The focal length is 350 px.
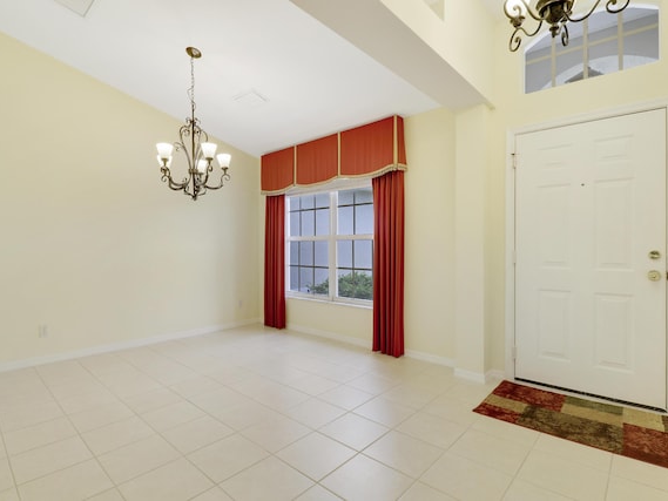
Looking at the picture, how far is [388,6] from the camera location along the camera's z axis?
200 centimetres

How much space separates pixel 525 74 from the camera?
10.9ft

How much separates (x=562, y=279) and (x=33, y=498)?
12.7 feet

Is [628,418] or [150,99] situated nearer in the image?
[628,418]

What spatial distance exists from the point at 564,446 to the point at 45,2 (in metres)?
5.36

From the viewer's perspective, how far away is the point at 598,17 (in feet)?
9.68

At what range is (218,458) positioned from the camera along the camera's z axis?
209 centimetres

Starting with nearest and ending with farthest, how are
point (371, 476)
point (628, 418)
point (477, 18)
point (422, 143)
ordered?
point (371, 476) < point (628, 418) < point (477, 18) < point (422, 143)

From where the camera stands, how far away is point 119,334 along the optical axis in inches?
167

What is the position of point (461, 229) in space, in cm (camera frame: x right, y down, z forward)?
(123, -20, 344)

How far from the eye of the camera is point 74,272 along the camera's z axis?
3.89 m

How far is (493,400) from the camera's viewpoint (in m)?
2.93

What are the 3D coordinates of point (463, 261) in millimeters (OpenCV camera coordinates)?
(1236, 102, 3433)

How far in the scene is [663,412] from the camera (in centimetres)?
269

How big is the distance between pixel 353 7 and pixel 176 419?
2.98 metres

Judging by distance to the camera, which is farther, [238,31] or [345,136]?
[345,136]

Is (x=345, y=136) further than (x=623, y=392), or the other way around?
(x=345, y=136)

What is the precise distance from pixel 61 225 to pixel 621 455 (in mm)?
5286

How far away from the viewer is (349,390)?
3.11m

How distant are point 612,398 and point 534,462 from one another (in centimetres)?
129

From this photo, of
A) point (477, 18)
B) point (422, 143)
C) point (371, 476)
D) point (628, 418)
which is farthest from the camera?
point (422, 143)

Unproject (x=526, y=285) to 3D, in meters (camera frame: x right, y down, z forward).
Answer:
(1.74, 0.32, 3.27)

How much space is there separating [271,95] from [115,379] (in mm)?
3378
